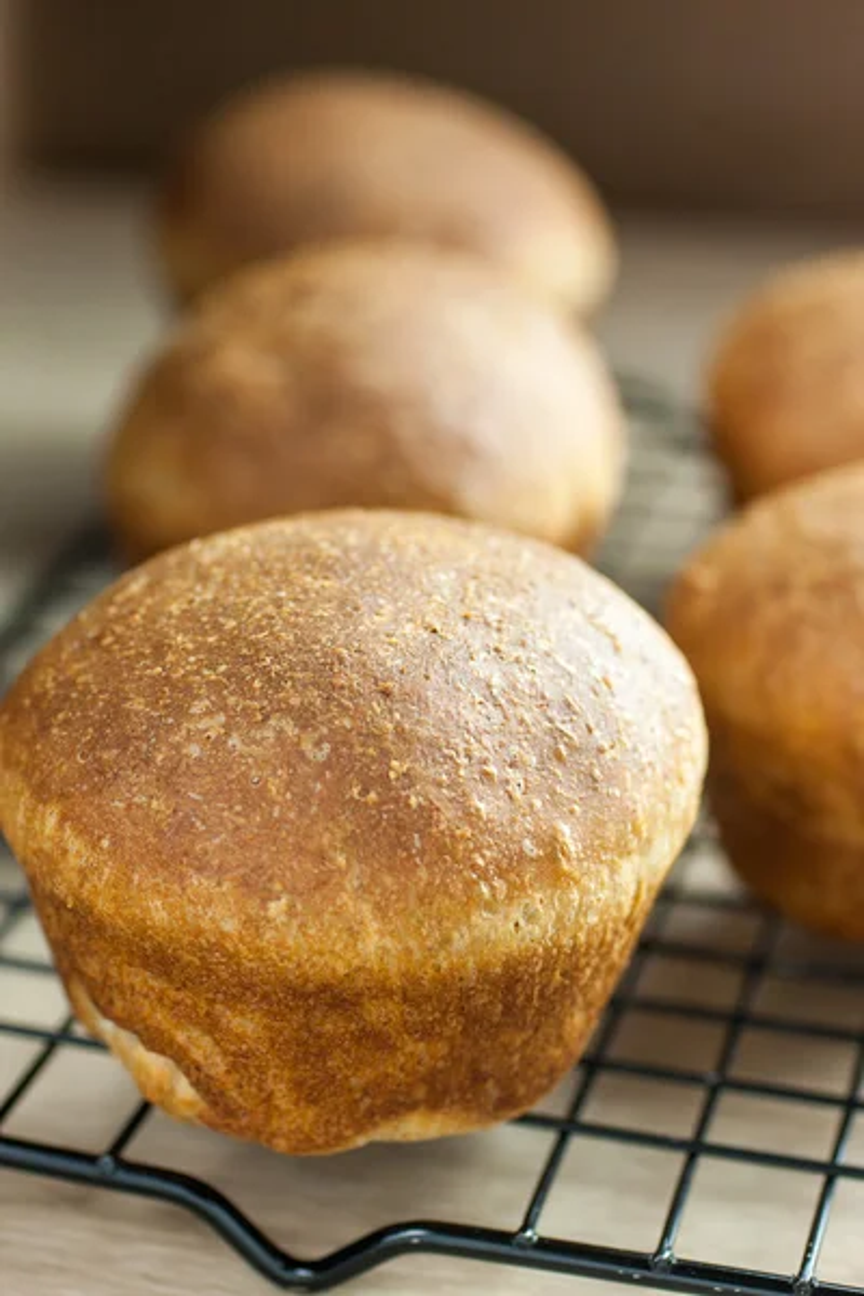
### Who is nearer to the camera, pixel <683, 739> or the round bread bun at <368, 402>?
Pixel <683, 739>.

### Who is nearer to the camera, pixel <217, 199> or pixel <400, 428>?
Pixel <400, 428>.

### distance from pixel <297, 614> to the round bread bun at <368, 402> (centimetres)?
13.6 cm.

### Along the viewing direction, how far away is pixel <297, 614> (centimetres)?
43.3 cm.

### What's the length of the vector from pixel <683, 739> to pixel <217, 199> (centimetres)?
29.7 cm.

